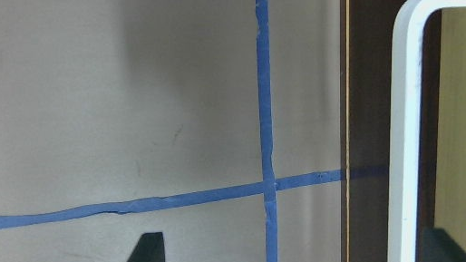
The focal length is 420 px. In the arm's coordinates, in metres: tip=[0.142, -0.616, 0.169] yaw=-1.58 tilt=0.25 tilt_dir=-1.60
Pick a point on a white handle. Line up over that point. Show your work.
White handle: pixel (420, 7)
Going straight down, the gripper lands at: (220, 138)
Error right in the picture ≈ 0.062 m
Error up in the picture ≈ 0.088 m
Picture right, in the arm's axes = (cos(yaw), sin(yaw)) = (cos(-1.58), sin(-1.58)) = (-0.009, -1.000)
Picture up, in the arm's axes = (-sin(yaw), cos(yaw)) = (1.000, -0.009)
Move = error right × picture right + error up × picture up = 0.062 × (-0.009, -1.000) + 0.088 × (1.000, -0.009) = (0.087, -0.063) m
Target = tip + move = (0.142, -0.616) + (0.087, -0.063) = (0.229, -0.679) m
Distance to move = √(0.087² + (-0.063)²) = 0.107 m
Lined up to begin with (within 0.02 m)? 0.107 ≥ 0.02, so no
